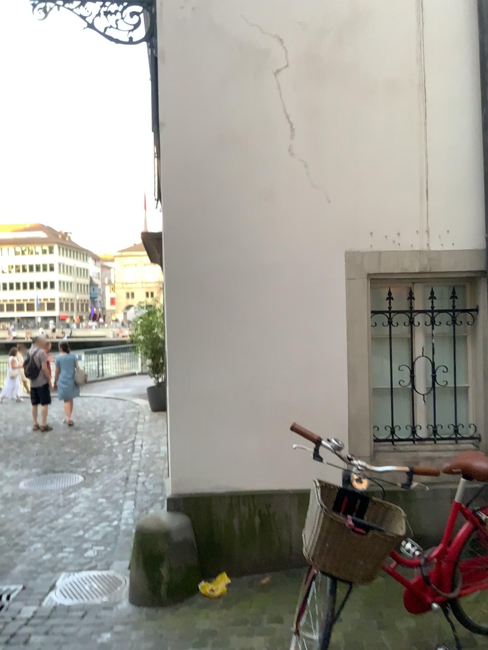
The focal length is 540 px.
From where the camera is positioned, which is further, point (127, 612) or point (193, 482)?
point (193, 482)

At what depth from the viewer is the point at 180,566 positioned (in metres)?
3.35

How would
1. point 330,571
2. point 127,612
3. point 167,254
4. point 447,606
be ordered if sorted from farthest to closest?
point 167,254, point 127,612, point 447,606, point 330,571

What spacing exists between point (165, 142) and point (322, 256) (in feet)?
4.24

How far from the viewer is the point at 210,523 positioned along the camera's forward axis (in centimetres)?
359

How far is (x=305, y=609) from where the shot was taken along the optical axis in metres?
2.75

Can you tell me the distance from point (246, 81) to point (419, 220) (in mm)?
1483

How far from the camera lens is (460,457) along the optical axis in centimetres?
234

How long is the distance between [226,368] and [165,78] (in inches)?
77.4

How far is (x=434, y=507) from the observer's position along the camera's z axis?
347cm

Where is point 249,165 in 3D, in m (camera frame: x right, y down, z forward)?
(0.04, -1.01, 3.61)

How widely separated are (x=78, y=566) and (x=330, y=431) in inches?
81.2

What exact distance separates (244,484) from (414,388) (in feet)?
4.57

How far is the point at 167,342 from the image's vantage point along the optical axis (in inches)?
142

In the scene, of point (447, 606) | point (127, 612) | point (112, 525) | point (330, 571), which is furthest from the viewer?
point (112, 525)

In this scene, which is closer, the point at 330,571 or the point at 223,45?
the point at 330,571

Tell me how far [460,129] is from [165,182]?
2.01 m

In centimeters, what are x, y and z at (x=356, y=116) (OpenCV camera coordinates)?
(76, -135, 364)

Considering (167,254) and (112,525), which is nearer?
(167,254)

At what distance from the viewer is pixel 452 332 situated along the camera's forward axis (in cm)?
391

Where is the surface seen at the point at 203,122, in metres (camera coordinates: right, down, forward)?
(-0.26, -1.30, 3.60)

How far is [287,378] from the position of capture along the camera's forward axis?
11.9 feet

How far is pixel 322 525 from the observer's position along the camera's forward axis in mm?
2061
